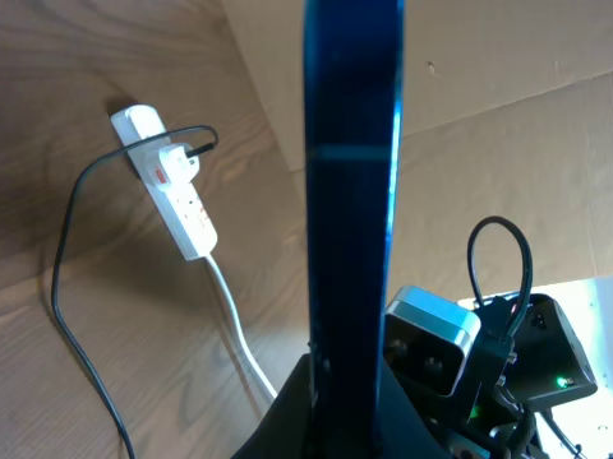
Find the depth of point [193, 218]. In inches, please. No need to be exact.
23 in.
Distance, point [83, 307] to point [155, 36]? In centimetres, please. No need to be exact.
43 cm.
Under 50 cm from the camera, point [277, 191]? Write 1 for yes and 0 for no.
0
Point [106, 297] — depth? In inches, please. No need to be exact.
18 in.
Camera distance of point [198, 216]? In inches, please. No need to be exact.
23 in.
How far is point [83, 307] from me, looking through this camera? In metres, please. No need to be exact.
0.43 m.
